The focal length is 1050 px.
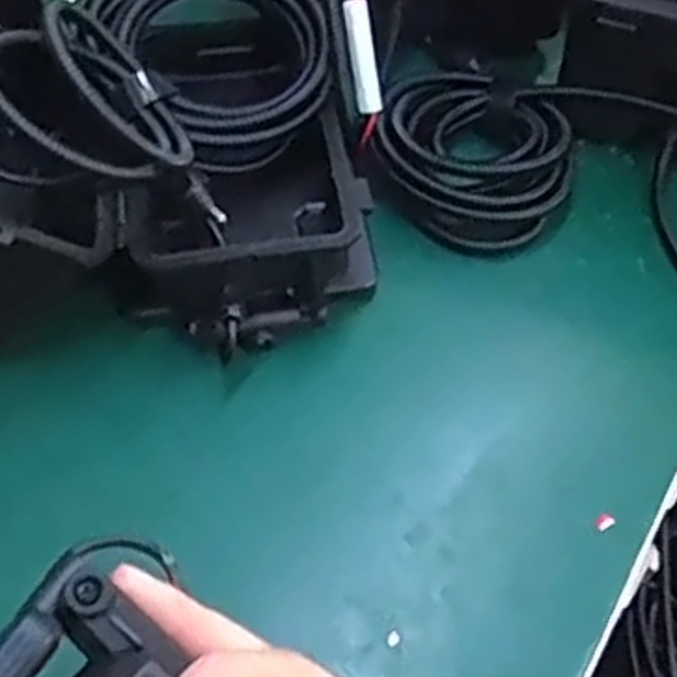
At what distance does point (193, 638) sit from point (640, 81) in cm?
35.4

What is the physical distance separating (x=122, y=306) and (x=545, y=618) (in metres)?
0.242

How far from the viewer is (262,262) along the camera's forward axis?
457 millimetres

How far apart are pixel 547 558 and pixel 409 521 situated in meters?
0.060

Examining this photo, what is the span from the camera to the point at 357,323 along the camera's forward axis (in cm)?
50.4

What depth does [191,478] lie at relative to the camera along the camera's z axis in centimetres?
46.1

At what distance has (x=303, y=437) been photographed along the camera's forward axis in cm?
47.0

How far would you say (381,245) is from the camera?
0.526 meters

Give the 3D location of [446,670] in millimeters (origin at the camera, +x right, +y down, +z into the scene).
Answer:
(43, 129, 418)

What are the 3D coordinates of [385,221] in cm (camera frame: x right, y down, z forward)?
(2.4, -6.0, 53.2)

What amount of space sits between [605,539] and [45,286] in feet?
0.934

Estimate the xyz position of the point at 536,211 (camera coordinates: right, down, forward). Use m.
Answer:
(0.100, -0.064, 0.522)

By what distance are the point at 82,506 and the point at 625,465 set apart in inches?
9.33

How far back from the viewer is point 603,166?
1.811 ft

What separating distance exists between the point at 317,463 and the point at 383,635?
0.079 m

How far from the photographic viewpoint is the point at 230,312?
0.461 metres

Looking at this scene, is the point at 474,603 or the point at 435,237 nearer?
the point at 474,603

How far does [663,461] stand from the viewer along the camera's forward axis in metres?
0.465

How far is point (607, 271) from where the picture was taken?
0.524 metres

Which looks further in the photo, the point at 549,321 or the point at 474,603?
the point at 549,321
